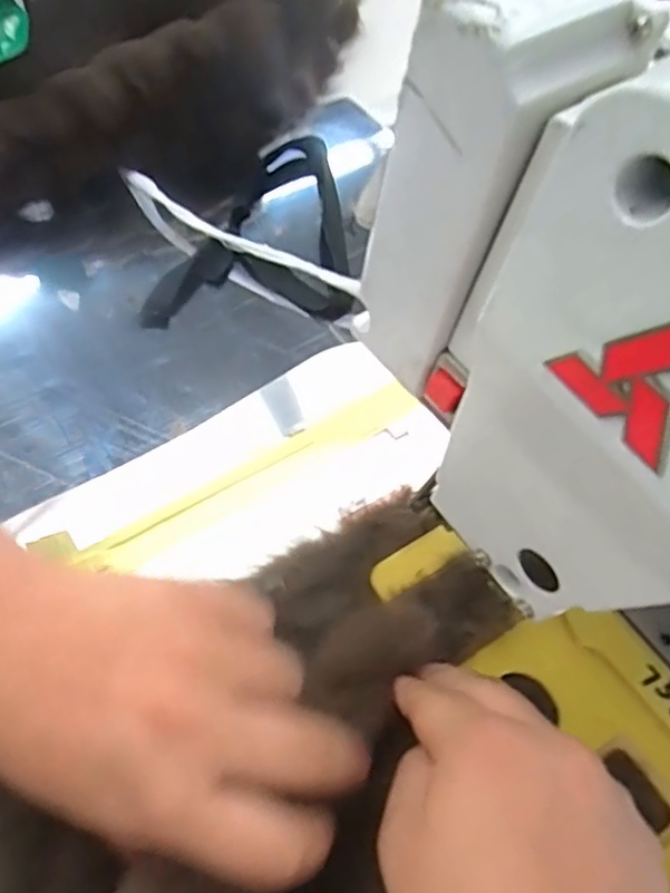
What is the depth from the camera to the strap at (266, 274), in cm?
47.7
